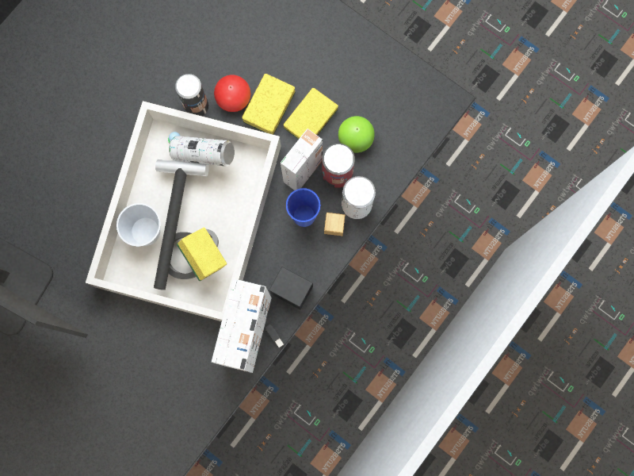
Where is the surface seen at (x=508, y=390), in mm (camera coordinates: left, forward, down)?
(-598, 2782, 477)

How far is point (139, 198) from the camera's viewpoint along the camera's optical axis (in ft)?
6.296

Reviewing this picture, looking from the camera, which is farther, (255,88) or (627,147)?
(627,147)

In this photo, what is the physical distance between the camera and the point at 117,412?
1.843 meters

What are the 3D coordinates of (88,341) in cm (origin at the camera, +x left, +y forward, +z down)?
(48.0, 186.9, 21.7)

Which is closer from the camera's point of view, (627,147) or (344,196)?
(344,196)

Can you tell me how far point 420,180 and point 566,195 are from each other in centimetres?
47.5

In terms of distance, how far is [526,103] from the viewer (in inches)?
115.96

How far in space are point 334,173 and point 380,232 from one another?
1.083 m

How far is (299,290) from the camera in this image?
1818 millimetres

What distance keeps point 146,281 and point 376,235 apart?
1.133 meters

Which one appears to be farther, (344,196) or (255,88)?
(255,88)

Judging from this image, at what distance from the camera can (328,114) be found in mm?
1928

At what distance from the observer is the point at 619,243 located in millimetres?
2862

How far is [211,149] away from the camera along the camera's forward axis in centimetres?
182.9

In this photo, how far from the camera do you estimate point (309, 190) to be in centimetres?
181.4

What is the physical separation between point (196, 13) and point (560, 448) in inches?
67.55
